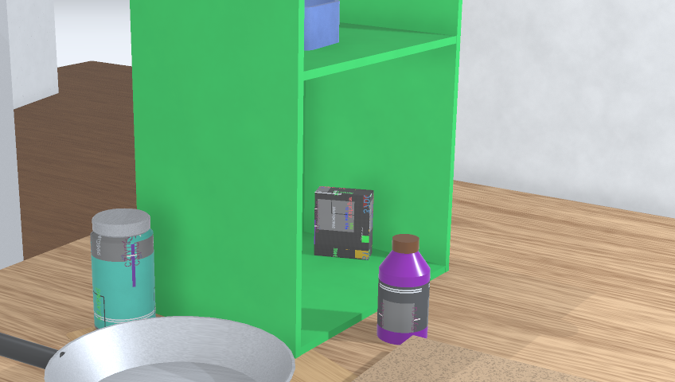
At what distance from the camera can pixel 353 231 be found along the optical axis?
1461mm

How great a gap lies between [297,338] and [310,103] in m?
0.431

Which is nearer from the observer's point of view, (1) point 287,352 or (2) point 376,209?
(1) point 287,352

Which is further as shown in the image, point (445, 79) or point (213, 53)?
point (445, 79)

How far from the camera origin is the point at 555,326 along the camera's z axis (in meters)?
1.293

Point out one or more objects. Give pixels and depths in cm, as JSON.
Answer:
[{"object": "jar", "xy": [122, 267], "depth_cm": 120.7}, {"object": "bottle", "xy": [403, 292], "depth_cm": 121.7}]

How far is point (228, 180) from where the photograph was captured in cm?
119.2

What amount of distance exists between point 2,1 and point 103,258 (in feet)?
6.614

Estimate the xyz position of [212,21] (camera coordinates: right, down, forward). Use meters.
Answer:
(-0.131, -0.178, 1.155)

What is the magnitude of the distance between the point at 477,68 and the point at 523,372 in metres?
0.792

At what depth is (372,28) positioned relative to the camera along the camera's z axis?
1415 mm

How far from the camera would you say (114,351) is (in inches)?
45.29

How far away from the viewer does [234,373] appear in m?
1.148

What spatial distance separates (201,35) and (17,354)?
1.236 ft

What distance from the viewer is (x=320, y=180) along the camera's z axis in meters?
1.540

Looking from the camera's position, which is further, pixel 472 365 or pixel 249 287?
pixel 249 287

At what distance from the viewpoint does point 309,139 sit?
60.42 inches

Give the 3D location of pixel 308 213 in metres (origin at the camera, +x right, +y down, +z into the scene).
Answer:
(-0.041, 0.032, 1.565)
